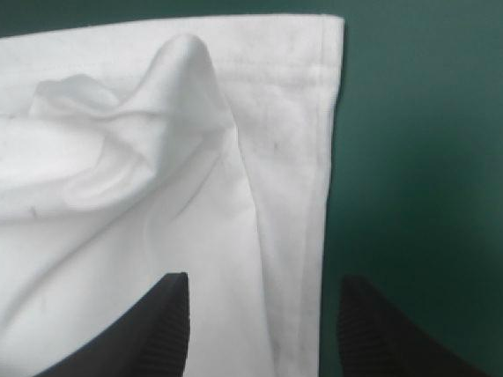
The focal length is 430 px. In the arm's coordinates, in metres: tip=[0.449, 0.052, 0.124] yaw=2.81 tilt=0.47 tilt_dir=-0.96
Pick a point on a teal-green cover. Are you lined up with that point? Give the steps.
Teal-green cover: at (436, 176)
Spot straight below the gripper: (309, 265)
Error right in the image ≈ 0.043 m
Error up in the image ≈ 0.036 m
Image right, in the arm's axes = (cos(yaw), sin(yaw)) = (cos(2.81), sin(2.81)) = (-0.946, 0.326)
Image up, in the arm's axes = (-sin(yaw), cos(yaw)) = (-0.326, -0.946)
Move = error right · image right + error up · image up = 0.043 · (-0.946, 0.326) + 0.036 · (-0.326, -0.946) = (-0.052, -0.020) m
Goal = tip + move = (0.449, 0.052) + (-0.052, -0.020) = (0.397, 0.032) m
Distance to move = √((-0.052)² + (-0.020)²) = 0.056 m
Lined up (within 0.02 m)? 0.056 ≥ 0.02, so no
